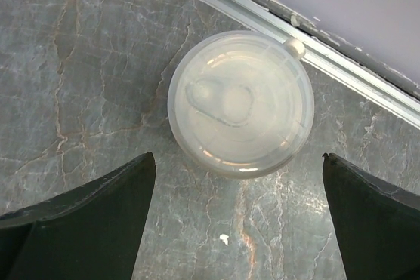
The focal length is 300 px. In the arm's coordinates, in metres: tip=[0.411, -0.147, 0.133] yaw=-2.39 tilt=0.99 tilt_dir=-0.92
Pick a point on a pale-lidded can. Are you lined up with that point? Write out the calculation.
Pale-lidded can: at (240, 113)
Spot straight below the gripper: (238, 164)
Error right in the image: about -0.003 m
Error up in the image: about 0.022 m
Image right, in the arm's axes = (cos(yaw), sin(yaw)) = (cos(-2.39), sin(-2.39)) = (-0.731, -0.683)
Image up, in the arm's axes = (-sin(yaw), cos(yaw)) = (0.683, -0.731)
Move = error right * image right + error up * image up = -0.003 * (-0.731, -0.683) + 0.022 * (0.683, -0.731) = (0.017, -0.014) m
Target = tip + move = (0.411, -0.147) + (0.017, -0.014) = (0.428, -0.161) m
Length of the move = sqrt(0.017^2 + (-0.014)^2) = 0.022 m
Lined up (within 0.02 m)? 0.022 >= 0.02, so no
